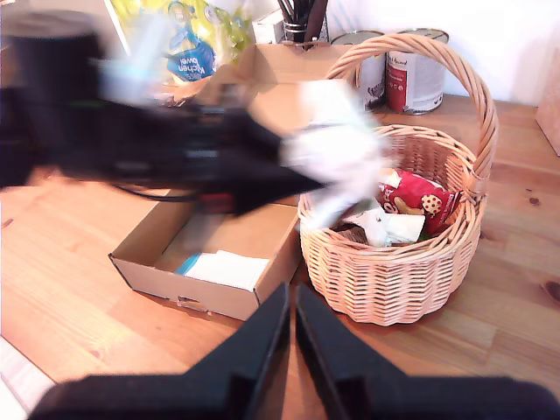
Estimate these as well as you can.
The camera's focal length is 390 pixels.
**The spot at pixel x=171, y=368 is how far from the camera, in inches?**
16.5 in

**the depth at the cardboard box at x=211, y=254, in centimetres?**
53.1 cm

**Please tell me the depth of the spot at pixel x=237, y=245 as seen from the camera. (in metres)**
0.537 m

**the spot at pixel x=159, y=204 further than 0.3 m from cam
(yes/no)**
yes

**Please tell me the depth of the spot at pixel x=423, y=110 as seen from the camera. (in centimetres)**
70.7 cm

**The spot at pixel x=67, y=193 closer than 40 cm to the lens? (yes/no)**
no

